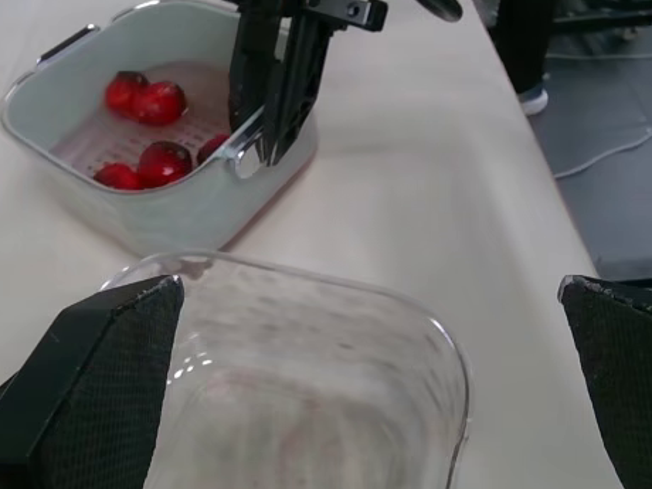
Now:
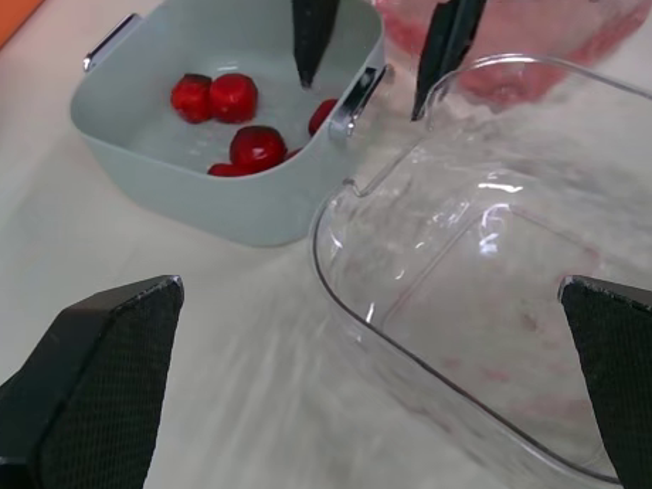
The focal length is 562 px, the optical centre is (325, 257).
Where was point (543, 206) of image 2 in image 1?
[257, 367]
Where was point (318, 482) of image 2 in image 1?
out of view
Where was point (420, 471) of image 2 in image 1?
out of view
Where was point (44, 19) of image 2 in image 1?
out of view
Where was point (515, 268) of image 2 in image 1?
[242, 447]
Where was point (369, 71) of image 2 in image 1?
moved
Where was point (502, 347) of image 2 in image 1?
out of view
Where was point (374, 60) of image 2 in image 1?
moved
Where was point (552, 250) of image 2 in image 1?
[273, 414]
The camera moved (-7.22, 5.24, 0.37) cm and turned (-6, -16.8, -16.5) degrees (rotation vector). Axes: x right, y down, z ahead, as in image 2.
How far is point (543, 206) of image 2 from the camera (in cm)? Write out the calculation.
Match in image 1: (257, 367)
Lens distortion: small
Corrected for the turn = (257, 367) rotated by (6, 16.8, 16.5) degrees = (401, 308)
Parallax in x = 401 - 543 = -142 px
Pixels from centre = 401 - 325 = 76 px
Depth = (focal length * move right - pixels from centre * move ahead) / parallax = (562 * (-7.22) - 76 * 0.37) / (-142) = (-4057.64 - 28.12) / (-142) = -4085.76 / (-142) = 28.8 cm
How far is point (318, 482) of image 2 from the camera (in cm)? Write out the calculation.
Match in image 1: out of view, so can't triangulate
Depth by eye ~ 23.0 cm
